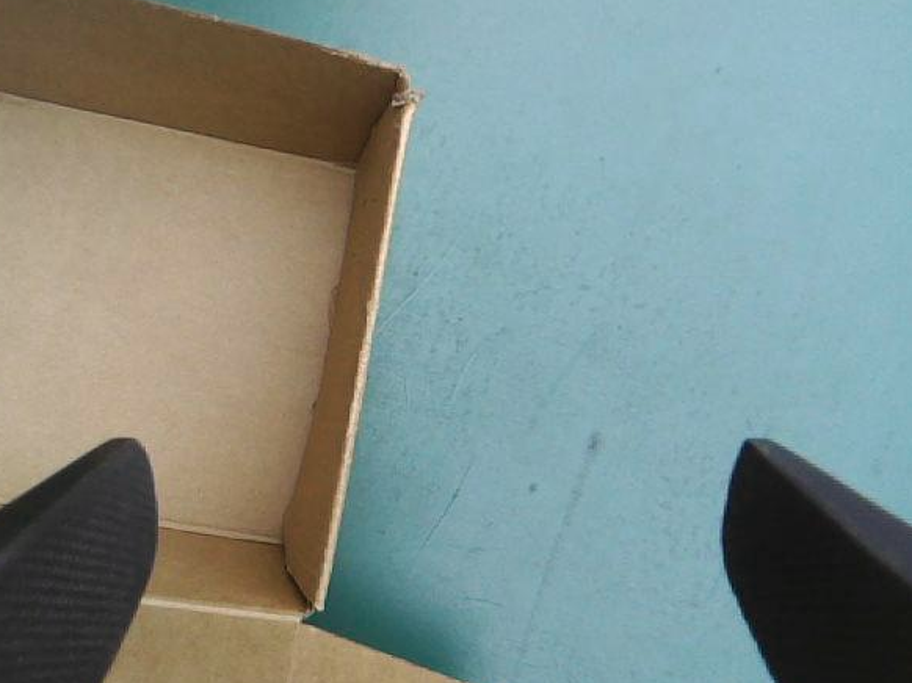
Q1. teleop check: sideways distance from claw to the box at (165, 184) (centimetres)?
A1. Left 12.5 centimetres

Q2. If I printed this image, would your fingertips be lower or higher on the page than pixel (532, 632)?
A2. Higher

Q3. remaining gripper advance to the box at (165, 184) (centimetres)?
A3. 25.2 centimetres

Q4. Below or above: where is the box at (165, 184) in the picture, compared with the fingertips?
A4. Above

